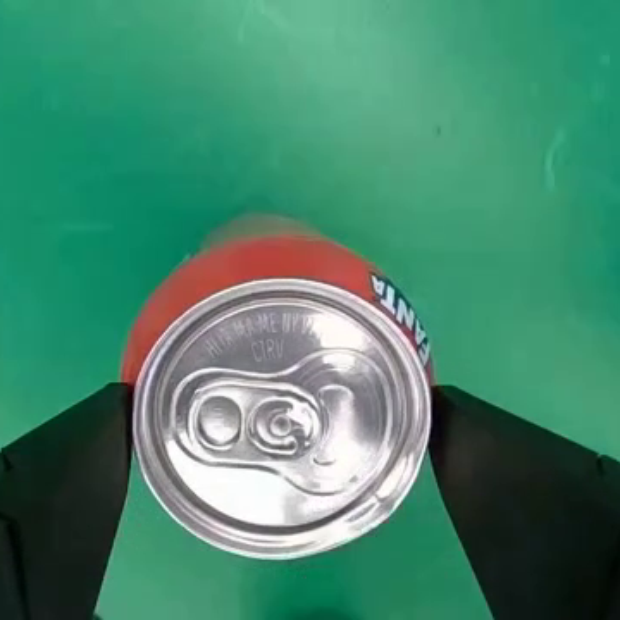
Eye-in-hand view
lateral/vertical alignment correction for the can at (279,369)
Measure in metres.
=> left: 0.002 m, up: 0.012 m
